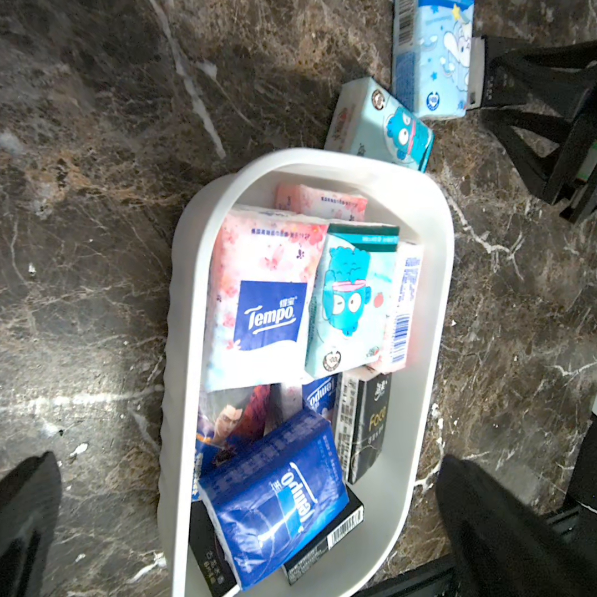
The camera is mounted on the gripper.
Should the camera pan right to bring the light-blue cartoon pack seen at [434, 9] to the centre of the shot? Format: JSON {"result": "yes"}
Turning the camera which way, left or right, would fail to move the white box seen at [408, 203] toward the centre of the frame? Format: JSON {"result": "left"}
